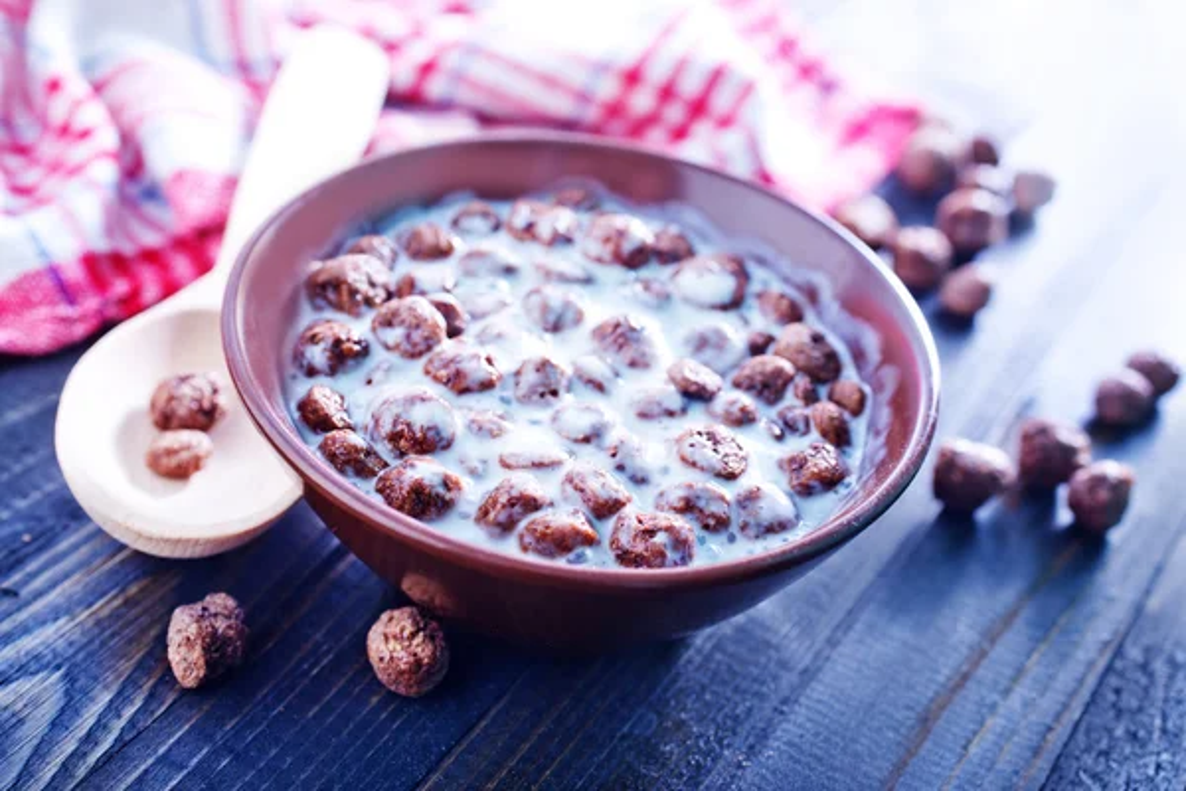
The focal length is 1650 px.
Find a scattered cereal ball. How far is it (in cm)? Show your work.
Location: (206, 639)
Opposite edges: (182, 685), (230, 598)
Apparent span = sqrt((230 - 182)**2 + (685 - 598)**2) = 99 px
Physical span ~ 1.8 cm
Depth = focal length * physical span / apparent span = 1650 * 1.8 / 99 = 30.0 cm
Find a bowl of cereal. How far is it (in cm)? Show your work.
Location: (580, 382)
Opposite edges: (224, 329), (930, 436)
Apparent span = sqrt((930 - 224)**2 + (436 - 329)**2) = 714 px
Physical span ~ 13.4 cm
Depth = focal length * physical span / apparent span = 1650 * 13.4 / 714 = 31.0 cm
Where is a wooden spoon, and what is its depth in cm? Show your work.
Location: (190, 333)
Opposite edges: (123, 538), (344, 32)
Apparent span = sqrt((344 - 123)**2 + (538 - 32)**2) = 552 px
Physical span ~ 11.0 cm
Depth = focal length * physical span / apparent span = 1650 * 11.0 / 552 = 32.9 cm
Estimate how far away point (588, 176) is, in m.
0.361
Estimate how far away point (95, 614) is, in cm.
30.6
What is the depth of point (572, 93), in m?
0.434
